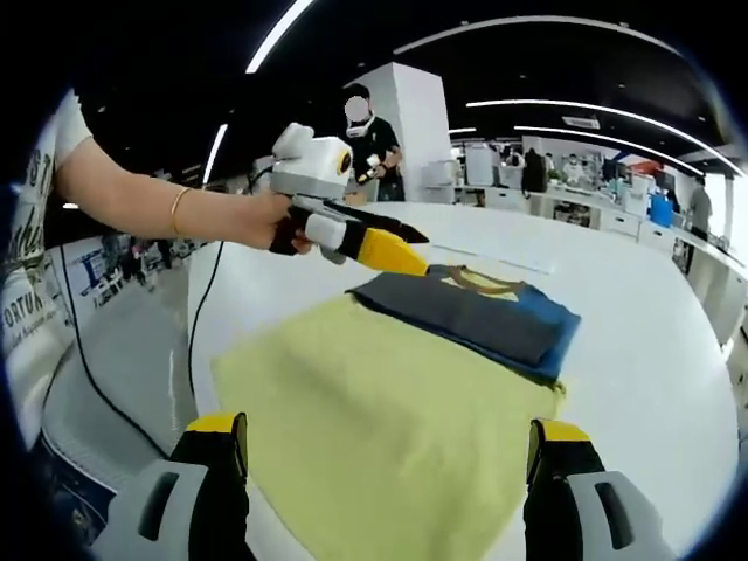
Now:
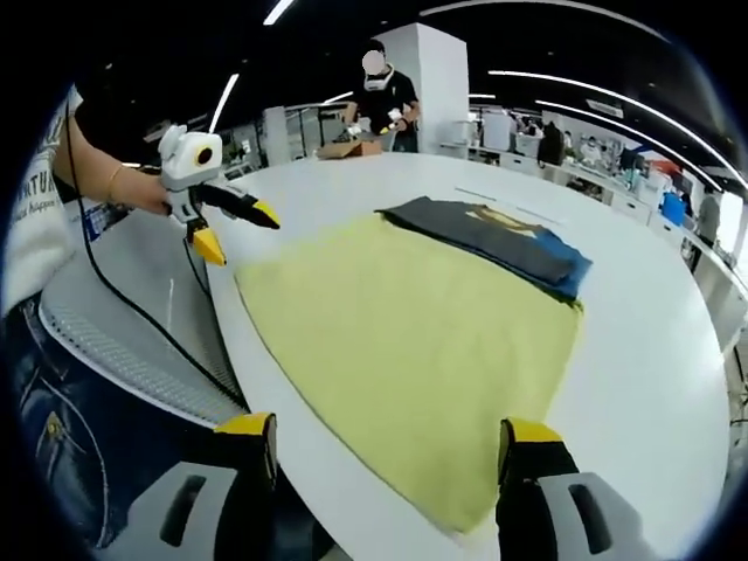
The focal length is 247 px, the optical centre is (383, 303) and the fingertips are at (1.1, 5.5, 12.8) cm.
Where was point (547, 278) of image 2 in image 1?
[525, 359]
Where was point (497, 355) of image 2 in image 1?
[462, 465]
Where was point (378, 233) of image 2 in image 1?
[347, 319]
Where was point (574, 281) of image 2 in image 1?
[558, 354]
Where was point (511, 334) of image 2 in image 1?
[478, 437]
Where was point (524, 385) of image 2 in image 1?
[484, 498]
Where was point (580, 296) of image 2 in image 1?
[562, 373]
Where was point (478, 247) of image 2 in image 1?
[449, 329]
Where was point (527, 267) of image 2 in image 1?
[503, 346]
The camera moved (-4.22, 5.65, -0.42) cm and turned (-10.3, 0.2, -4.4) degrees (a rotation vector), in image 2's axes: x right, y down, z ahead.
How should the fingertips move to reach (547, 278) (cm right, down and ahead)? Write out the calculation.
Match in image 1: (525, 359)
Lens distortion: too large to triangulate
Depth ≈ 23.9 cm
Right of the camera ≈ 18.9 cm
Down from the camera ≈ -2.9 cm
Offset = (right, down, depth) - fingertips = (18.9, -2.9, 23.9) - (1.1, 5.5, 12.8) = (17.8, -8.4, 11.1) cm
Would the fingertips close on that exact spot? no
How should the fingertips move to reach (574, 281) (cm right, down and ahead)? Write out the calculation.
Match in image 1: (558, 354)
Lens distortion: too large to triangulate
Depth ≈ 23.3 cm
Right of the camera ≈ 23.1 cm
Down from the camera ≈ -2.7 cm
Offset = (right, down, depth) - fingertips = (23.1, -2.7, 23.3) - (1.1, 5.5, 12.8) = (22.0, -8.2, 10.5) cm
Would the fingertips close on that exact spot? no
